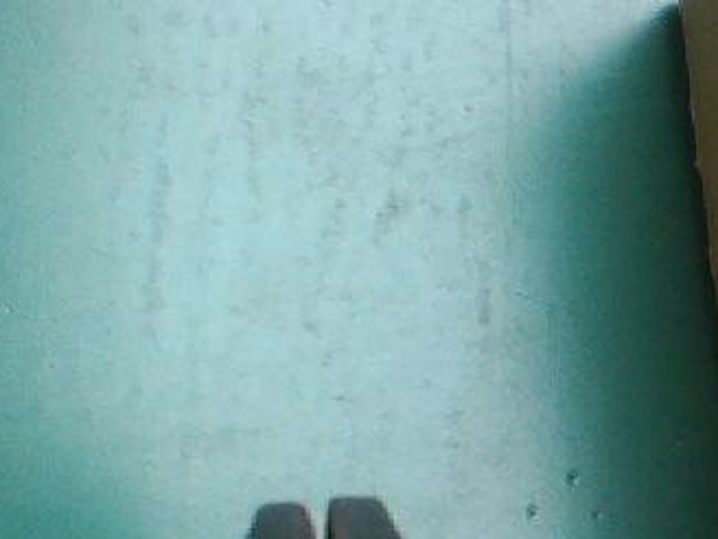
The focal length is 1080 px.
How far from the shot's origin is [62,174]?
0.241 m

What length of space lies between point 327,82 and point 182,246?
0.180ft

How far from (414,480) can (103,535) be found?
7.3 centimetres

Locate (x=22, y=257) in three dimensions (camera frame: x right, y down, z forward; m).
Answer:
(-0.074, -0.003, 0.236)

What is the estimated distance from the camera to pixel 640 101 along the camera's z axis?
0.291m

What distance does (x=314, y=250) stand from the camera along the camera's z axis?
10.11 inches

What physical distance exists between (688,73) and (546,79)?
0.042 meters

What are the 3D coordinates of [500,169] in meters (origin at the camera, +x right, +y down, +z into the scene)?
(0.035, -0.025, 0.275)

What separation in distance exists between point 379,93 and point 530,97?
1.61 inches

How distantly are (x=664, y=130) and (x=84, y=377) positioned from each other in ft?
0.536

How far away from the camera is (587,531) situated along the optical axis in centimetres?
26.5

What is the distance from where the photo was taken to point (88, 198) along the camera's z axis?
0.242 metres

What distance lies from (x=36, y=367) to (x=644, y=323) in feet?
0.495

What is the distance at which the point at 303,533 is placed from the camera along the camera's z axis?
10.6 centimetres

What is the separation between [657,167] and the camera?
0.950 feet

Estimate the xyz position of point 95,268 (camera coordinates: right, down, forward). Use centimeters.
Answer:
(-5.9, 0.0, 24.0)

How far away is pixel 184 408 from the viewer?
0.791 ft

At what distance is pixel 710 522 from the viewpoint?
275 mm
